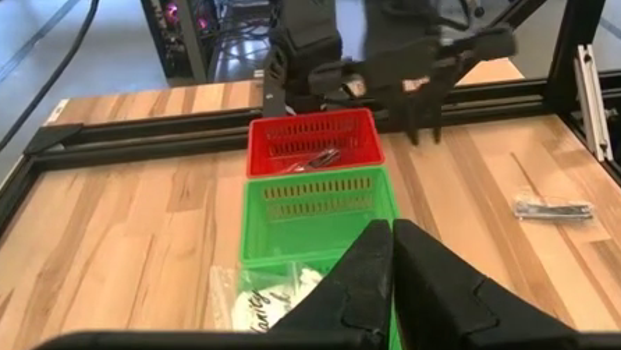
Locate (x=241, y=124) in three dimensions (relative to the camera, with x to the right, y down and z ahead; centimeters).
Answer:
(-9.7, -7.2, 65.8)

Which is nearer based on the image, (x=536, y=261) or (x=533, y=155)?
(x=536, y=261)

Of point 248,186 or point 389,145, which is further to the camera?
point 389,145

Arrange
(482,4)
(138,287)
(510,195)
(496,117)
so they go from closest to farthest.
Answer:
(138,287), (510,195), (496,117), (482,4)

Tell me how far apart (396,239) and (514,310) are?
0.107 ft

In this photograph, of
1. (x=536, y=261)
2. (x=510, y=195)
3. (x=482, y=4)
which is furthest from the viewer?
(x=482, y=4)

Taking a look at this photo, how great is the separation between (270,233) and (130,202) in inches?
7.44

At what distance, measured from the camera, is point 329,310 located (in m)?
0.06

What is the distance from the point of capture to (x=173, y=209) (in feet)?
1.82

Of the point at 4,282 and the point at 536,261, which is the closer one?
the point at 536,261

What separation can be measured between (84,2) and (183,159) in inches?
141.79

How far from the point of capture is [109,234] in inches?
20.96

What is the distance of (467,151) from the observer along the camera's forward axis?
0.58m

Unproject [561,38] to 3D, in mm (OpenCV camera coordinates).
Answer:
(333, -181, 561)

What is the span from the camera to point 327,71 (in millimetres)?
407

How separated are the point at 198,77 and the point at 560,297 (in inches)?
75.37

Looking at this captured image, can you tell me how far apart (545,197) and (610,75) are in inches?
11.57

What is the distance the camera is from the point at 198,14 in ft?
7.20

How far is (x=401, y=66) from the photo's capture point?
0.36m

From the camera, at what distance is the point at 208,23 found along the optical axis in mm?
2327

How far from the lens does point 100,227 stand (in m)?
0.54

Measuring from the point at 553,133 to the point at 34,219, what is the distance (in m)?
0.67

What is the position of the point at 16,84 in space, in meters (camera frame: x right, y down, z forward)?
(-1.630, -0.507, 2.646)
